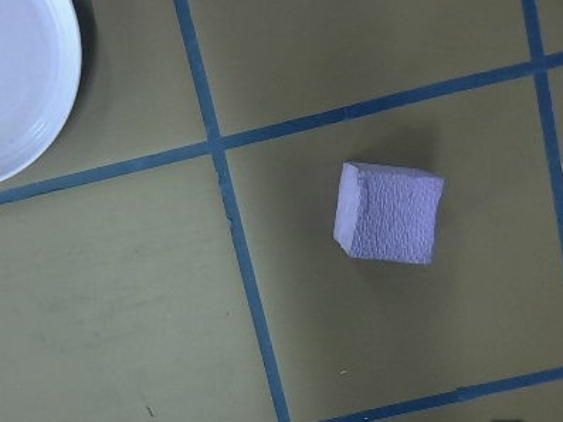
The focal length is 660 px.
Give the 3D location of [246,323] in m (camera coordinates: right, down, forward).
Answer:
(-0.028, 0.088, 0.512)

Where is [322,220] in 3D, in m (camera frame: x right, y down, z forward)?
(0.031, 0.007, 0.499)

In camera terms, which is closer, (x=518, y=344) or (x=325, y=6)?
(x=325, y=6)

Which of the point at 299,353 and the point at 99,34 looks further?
the point at 299,353

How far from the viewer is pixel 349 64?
478mm

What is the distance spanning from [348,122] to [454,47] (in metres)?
0.092

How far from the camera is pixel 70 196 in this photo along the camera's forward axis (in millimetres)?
485

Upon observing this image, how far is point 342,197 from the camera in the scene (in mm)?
482

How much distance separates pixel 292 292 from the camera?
50.9cm

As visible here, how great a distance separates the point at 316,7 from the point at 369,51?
0.049 m

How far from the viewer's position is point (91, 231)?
491 millimetres

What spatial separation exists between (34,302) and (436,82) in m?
0.346

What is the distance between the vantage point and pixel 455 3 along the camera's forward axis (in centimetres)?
47.4

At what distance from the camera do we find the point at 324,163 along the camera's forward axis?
0.491 meters

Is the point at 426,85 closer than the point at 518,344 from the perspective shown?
Yes

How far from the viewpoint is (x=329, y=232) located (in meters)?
0.501

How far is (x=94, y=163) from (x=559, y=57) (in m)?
0.348

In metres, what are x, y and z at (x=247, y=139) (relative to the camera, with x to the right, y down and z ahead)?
(-0.025, -0.053, 0.485)

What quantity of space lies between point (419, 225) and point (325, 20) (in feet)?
0.529

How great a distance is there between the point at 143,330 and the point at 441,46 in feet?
1.015

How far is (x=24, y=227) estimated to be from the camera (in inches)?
19.20
